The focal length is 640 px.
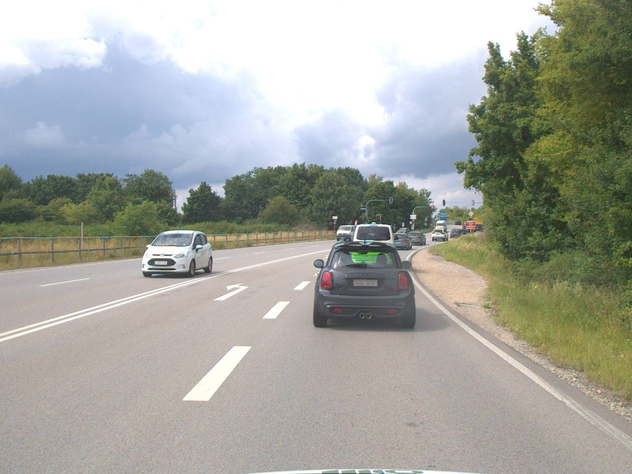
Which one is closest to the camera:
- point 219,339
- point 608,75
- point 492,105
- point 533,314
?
point 219,339

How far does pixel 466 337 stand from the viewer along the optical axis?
381 inches

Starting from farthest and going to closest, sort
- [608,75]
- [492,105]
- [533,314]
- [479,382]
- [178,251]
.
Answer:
[492,105]
[178,251]
[608,75]
[533,314]
[479,382]

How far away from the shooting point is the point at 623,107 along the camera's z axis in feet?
46.9

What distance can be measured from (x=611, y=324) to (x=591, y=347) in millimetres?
2897

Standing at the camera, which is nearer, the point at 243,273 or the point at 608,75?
the point at 608,75

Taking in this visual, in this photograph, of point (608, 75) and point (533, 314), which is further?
point (608, 75)

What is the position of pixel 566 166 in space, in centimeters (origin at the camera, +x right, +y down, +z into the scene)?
(702, -187, 1765)

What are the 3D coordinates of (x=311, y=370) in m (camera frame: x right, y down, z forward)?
(-0.05, 1.45, 7.28)

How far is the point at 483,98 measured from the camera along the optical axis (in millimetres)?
28047

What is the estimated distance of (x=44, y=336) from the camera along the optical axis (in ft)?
31.5

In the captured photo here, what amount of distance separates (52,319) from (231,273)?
1275cm

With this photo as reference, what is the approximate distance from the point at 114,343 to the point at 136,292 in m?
7.79

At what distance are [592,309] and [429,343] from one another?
532 cm

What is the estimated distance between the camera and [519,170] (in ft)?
83.2

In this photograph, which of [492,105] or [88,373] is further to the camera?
[492,105]

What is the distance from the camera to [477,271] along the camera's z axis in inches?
1227

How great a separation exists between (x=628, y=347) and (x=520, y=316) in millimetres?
3016

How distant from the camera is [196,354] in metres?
8.18

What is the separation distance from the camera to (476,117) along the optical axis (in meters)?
26.1

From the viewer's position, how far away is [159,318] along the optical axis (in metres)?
11.7

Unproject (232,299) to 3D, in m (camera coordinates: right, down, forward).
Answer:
(-1.99, 1.40, 15.20)

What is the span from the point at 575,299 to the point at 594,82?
5.72m
